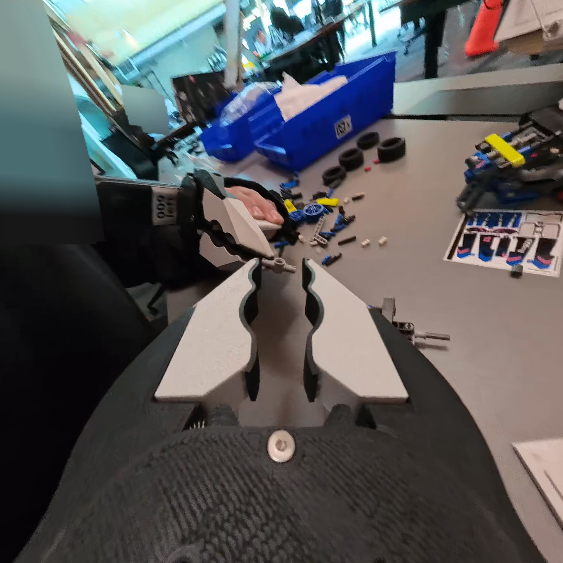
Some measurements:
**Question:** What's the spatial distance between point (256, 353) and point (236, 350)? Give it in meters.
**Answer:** 0.007 meters

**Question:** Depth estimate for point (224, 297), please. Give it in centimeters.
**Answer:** 9.9 centimeters

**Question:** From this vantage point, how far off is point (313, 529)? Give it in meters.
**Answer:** 0.039 meters

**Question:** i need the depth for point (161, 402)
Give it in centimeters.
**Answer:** 6.2 centimeters

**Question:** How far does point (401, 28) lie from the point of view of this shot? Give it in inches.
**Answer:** 162.5 inches

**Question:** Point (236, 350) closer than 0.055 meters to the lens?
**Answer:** no

